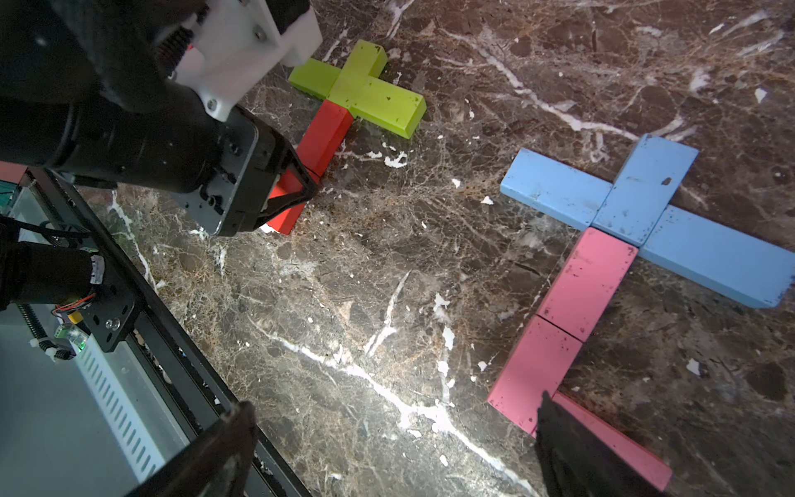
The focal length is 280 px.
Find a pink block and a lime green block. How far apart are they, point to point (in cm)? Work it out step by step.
Pink block: at (600, 259), depth ≈ 16.9 cm
Lime green block: at (313, 76), depth ≈ 27.3 cm
Difference in the image plane ≈ 26.3 cm
Depth difference = 27.3 - 16.9 = 10.4 cm
Distance = sqrt(difference in the image plane^2 + depth difference^2) = sqrt(26.3^2 + 10.4^2) = 28.3 cm
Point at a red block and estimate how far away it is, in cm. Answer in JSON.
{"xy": [321, 140], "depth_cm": 25.5}
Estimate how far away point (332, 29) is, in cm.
29.3
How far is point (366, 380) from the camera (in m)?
0.220
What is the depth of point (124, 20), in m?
0.070
